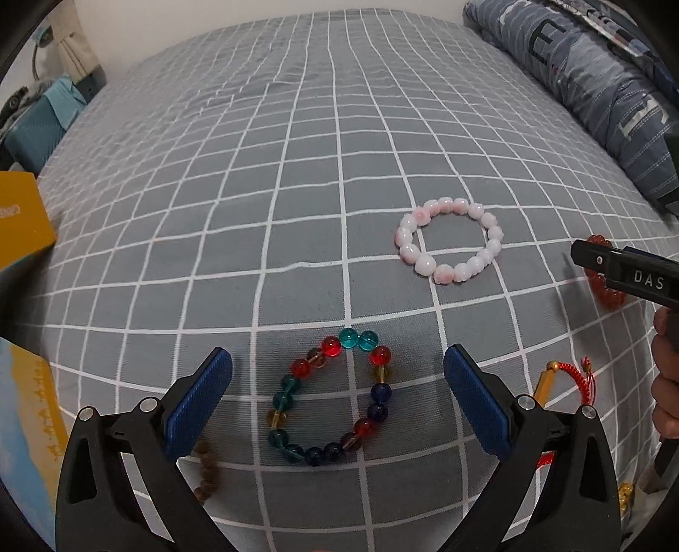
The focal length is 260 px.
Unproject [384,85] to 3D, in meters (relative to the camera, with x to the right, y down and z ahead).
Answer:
(0.068, -0.283, 0.302)

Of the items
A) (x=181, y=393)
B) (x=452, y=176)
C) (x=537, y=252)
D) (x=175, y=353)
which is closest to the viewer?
(x=181, y=393)

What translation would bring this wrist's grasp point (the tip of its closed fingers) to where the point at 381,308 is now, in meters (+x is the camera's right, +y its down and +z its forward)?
(0.024, -0.019, 0.007)

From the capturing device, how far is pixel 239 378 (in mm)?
121

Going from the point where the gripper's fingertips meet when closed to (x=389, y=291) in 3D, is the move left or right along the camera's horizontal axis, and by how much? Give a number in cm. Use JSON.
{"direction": "right", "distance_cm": 2.9}

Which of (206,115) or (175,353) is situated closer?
(175,353)

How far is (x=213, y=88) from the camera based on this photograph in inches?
13.23

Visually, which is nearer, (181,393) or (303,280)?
(181,393)

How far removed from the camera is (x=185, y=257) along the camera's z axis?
16.0cm

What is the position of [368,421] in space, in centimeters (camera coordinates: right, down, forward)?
(1.4, 6.6, 10.7)

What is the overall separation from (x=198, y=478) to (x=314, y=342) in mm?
102

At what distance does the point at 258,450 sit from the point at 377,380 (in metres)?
0.069

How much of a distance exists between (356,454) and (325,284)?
92mm

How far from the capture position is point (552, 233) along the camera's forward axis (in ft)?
0.527

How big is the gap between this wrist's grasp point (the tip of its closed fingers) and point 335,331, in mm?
8

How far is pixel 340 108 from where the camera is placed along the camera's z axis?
10.16 inches

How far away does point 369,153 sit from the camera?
20.8 centimetres

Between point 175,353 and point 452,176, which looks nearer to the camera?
point 175,353

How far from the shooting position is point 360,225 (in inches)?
6.54

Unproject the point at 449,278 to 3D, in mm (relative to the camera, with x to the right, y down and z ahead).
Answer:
(64, 0, 140)

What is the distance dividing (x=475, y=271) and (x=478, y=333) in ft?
0.124

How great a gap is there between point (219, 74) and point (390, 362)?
0.602 m

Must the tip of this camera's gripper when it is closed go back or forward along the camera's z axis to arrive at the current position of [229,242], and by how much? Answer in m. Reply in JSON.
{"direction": "forward", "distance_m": 0.033}

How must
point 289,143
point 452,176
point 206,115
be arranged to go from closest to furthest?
point 452,176
point 289,143
point 206,115

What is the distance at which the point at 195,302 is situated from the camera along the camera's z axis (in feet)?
0.468

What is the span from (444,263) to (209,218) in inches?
6.60

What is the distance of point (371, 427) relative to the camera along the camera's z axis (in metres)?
0.107
